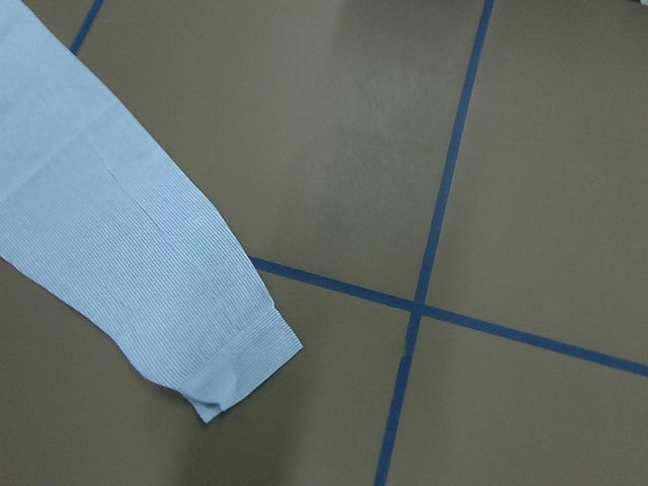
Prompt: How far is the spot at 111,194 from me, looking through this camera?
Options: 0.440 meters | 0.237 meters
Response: 0.440 meters

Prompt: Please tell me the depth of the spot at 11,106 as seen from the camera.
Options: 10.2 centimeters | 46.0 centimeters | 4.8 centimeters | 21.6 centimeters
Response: 46.0 centimeters

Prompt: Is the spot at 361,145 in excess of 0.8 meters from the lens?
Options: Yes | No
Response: No

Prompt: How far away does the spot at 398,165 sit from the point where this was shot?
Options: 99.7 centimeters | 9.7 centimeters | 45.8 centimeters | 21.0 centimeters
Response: 45.8 centimeters

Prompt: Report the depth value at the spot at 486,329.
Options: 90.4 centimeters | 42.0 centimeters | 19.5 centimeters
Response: 42.0 centimeters

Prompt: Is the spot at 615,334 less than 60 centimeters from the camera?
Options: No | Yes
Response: Yes

